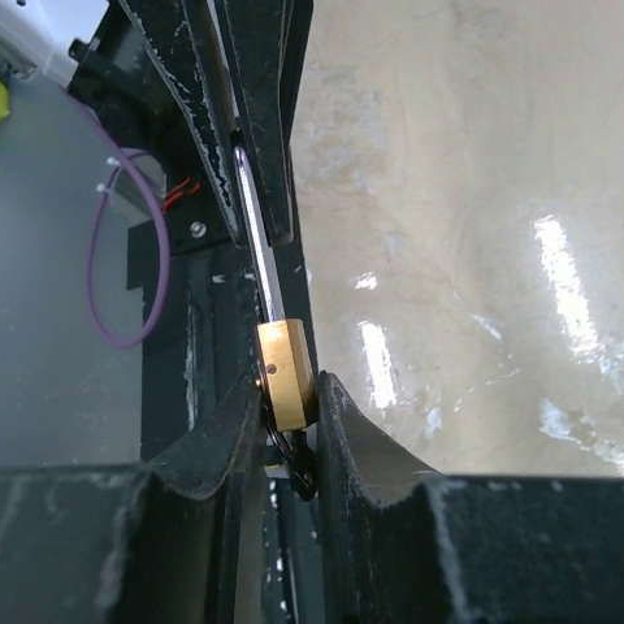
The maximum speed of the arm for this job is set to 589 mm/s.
Q: Length of the gold padlock at pixel 287,372 (longest side)? Answer in a sentence.
A: The longest measurement of the gold padlock at pixel 287,372 is around 2.6 cm.
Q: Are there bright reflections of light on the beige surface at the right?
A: Yes, bright reflections are visible on the beige surface.
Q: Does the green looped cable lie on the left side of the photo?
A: The looped cable on the left side is purple, not green.
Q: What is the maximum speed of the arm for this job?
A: 589 mm/s
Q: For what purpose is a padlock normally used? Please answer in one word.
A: Security
